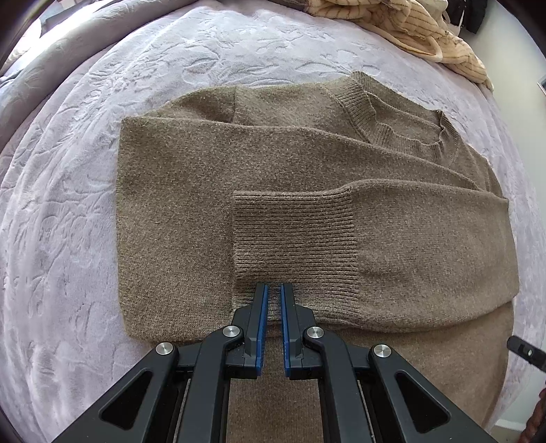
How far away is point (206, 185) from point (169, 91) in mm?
107

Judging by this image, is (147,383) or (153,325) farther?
(153,325)

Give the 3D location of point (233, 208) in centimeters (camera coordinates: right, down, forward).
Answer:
(-2.3, -0.8, 12.3)

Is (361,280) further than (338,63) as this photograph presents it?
No

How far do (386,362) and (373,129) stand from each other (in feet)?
0.556

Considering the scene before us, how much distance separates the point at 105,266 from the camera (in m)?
0.111

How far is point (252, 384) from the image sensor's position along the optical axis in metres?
0.096

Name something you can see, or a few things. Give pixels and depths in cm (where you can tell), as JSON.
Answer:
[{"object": "brown knit sweater", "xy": [189, 205], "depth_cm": 12.4}, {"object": "ribbed cuff", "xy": [293, 237], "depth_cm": 12.2}, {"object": "lilac bedspread", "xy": [64, 205]}]

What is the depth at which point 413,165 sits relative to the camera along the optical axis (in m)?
0.149

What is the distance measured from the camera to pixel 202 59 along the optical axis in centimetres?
16.1

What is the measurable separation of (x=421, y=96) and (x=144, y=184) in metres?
0.308

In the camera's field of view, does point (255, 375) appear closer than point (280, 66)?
Yes

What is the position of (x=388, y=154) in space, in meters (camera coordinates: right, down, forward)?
(0.091, -0.054, 0.147)

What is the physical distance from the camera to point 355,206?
130 millimetres

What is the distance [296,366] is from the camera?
6.0 cm

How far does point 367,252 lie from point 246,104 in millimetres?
136

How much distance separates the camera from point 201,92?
145mm

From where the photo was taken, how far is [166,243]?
0.116 meters
